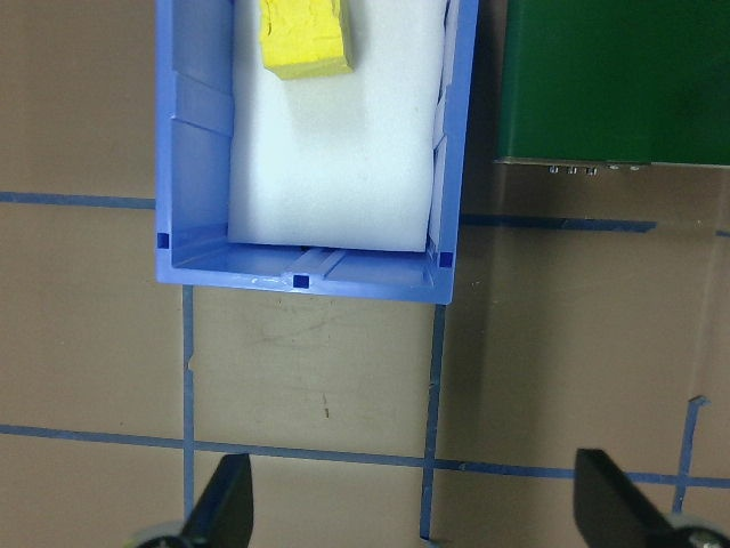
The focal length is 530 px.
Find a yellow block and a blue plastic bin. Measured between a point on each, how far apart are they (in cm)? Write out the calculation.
Yellow block: pixel (302, 37), depth: about 37.5 cm
Blue plastic bin: pixel (196, 256), depth: about 39.2 cm
Difference across the image: about 17.5 cm
Depth difference = 39.2 - 37.5 = 1.7 cm
Distance = sqrt(difference across the image^2 + depth difference^2) = sqrt(17.5^2 + 1.7^2) = 17.6 cm
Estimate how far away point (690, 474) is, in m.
0.494
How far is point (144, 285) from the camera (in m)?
0.508
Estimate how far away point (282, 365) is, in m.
0.509
